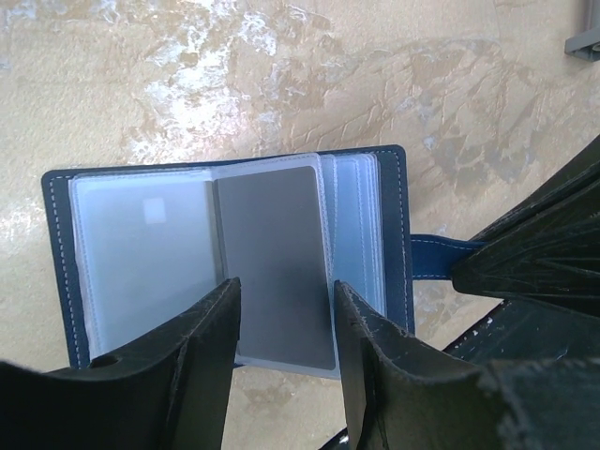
Tell me how much more distant the point at (467, 222) is than the grey credit card at (277, 263). Round it.
Approx. 3 inches.

Tell me how much more distant the point at (369, 65) is than the point at (180, 307). Round it.
Approx. 1 inch.

Give me the direct distance from the point at (259, 262) to the point at (98, 143). Round it.
Approx. 3 inches.

What is the distance between the camera and the point at (98, 143)? Round it.
Approx. 6 inches.

Along the viewing direction, how far away is the point at (51, 131)? Round it.
Approx. 6 inches.

How much is the distance from the grey credit card at (277, 263) to the point at (51, 131)? Round it.
Approx. 4 inches.

Between the point at (467, 222) and the point at (220, 205), how far is it? Round it.
Approx. 6 inches.

Estimate the distance from the camera to the point at (259, 262). Round it.
Approx. 6 inches.

